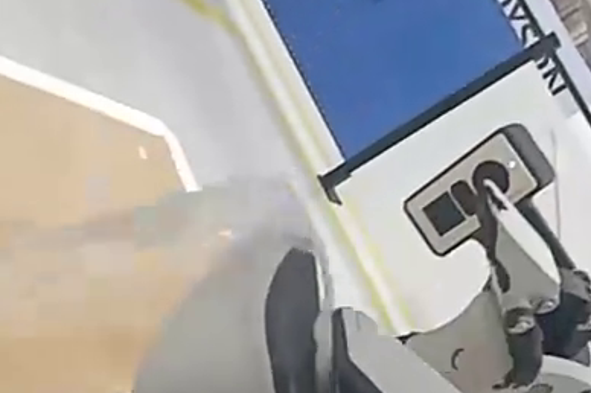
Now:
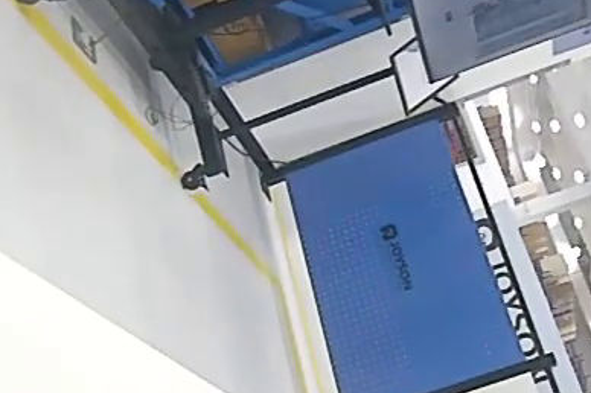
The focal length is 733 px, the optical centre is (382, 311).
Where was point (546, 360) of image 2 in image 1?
[548, 42]
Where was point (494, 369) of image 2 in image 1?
[492, 67]
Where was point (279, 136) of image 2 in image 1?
out of view
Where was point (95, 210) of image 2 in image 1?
out of view
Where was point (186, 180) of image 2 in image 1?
out of view
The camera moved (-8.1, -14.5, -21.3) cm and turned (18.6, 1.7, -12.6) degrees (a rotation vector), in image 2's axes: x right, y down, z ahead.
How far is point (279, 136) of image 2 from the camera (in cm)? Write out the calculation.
Match in image 1: out of view, so can't triangulate
Depth by eye ≈ 380.7 cm
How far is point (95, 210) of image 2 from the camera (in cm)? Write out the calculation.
Match in image 1: out of view, so can't triangulate
Depth by eye ≈ 201.3 cm
